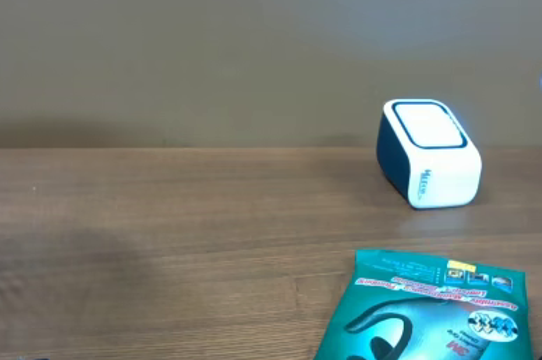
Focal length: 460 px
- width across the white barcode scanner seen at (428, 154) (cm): 11.3
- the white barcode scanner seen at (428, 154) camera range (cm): 47.9
